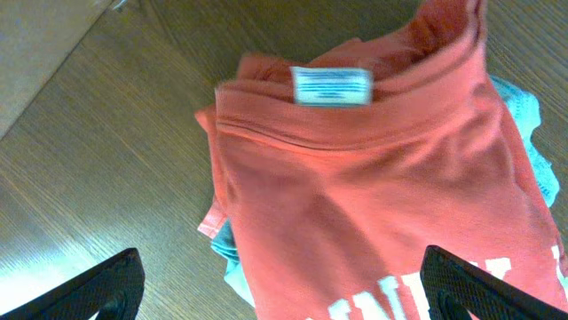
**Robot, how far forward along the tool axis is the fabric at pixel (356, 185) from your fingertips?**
88 mm

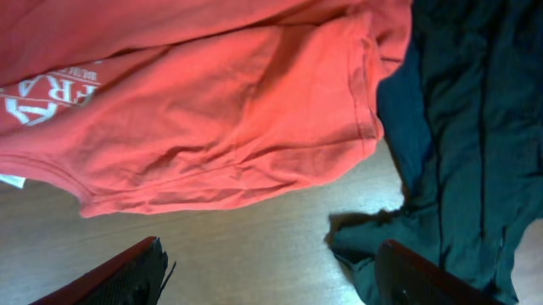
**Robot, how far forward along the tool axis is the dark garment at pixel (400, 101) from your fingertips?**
217 mm

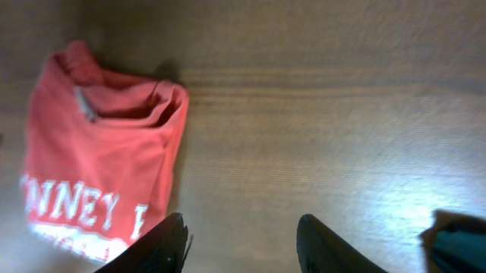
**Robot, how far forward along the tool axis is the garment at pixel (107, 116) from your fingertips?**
156 mm

